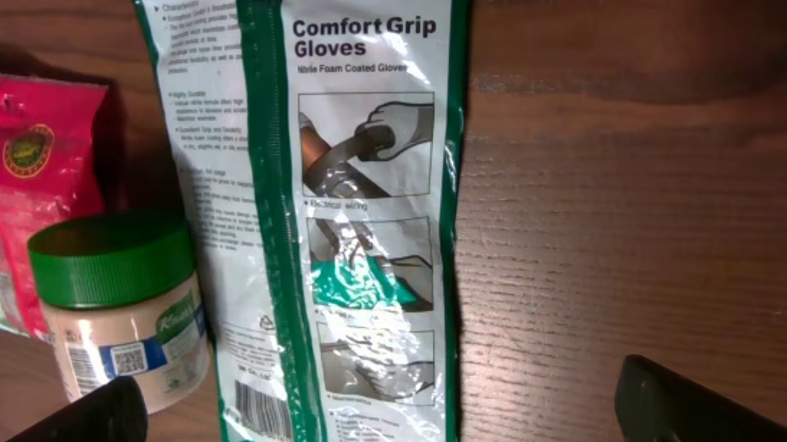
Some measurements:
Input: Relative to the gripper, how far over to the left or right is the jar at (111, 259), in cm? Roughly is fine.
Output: left by 10
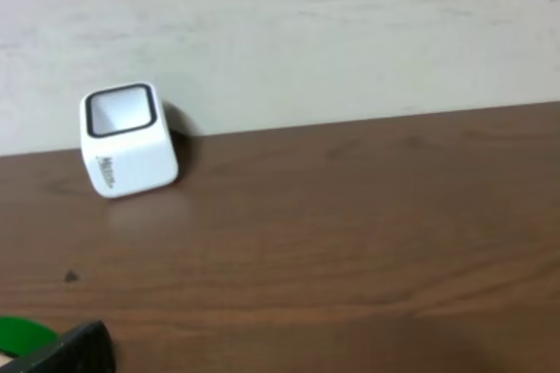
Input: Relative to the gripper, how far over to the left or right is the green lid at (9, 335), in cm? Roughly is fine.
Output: left by 18
